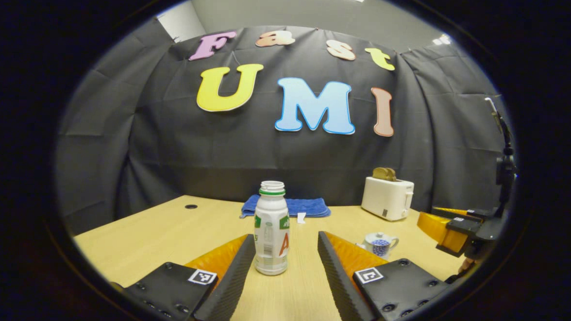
Can you see whether the surface at (x=272, y=113) or the teapot seen at (x=379, y=243) is farther from the camera?
(a) the surface at (x=272, y=113)
(b) the teapot seen at (x=379, y=243)
-> a
Given 140 cm, is the surface at (x=233, y=181) nearer the camera than that?
(a) Yes
(b) No
-> a
Report the depth difference of the surface at (x=172, y=247) with respect to the surface at (x=357, y=257).
(a) 16.4 cm
(b) 23.0 cm
-> a
what is distance of the surface at (x=325, y=113) to the camera
(a) 34.3 cm
(b) 66.0 cm
-> b
